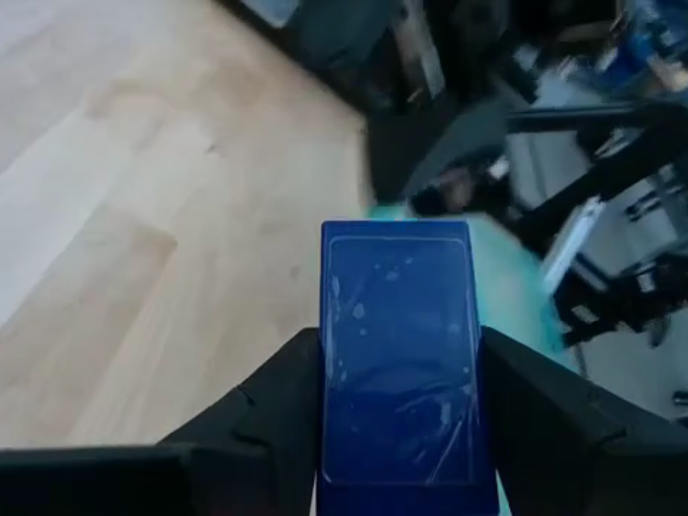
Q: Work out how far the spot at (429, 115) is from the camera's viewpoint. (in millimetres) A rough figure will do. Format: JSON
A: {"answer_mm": 185}
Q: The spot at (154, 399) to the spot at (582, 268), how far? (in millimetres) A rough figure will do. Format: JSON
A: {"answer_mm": 610}
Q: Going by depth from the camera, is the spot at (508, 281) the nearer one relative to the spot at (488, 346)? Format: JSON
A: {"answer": false}
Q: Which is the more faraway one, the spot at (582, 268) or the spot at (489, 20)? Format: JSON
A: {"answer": "spot at (582, 268)"}
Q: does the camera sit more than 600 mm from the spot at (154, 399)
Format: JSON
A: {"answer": false}
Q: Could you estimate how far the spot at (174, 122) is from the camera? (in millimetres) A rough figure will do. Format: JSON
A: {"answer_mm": 338}
